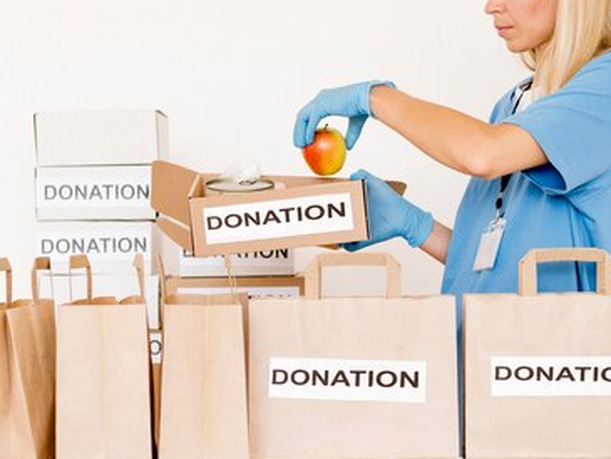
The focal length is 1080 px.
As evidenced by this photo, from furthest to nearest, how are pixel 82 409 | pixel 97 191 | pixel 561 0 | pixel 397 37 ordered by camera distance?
pixel 397 37 → pixel 97 191 → pixel 561 0 → pixel 82 409

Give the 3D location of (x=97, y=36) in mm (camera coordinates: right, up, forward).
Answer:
(-572, 535, 3047)

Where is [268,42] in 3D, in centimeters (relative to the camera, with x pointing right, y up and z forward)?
(-10, 52, 301)

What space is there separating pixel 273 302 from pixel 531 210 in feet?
2.05

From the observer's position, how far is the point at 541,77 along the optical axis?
76.7 inches

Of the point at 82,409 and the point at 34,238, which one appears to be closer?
the point at 82,409

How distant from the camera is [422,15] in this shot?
296cm

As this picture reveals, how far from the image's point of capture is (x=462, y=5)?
2.94 metres

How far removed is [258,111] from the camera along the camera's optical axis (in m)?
3.00

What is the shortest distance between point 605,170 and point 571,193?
0.22ft

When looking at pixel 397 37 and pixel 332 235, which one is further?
pixel 397 37

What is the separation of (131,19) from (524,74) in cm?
110

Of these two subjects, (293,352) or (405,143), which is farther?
(405,143)

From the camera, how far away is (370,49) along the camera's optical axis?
297cm

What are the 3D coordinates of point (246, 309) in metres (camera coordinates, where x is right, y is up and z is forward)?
(-0.08, -0.10, 1.42)

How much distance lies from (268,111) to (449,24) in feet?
1.81

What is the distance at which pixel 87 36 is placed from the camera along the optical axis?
10.0ft

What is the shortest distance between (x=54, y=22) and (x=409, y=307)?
201cm

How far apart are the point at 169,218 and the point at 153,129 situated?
0.65 m

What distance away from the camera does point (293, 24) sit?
2996mm

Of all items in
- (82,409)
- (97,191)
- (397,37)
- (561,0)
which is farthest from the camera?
(397,37)

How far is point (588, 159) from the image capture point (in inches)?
66.9

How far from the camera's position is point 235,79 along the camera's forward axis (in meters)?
3.01
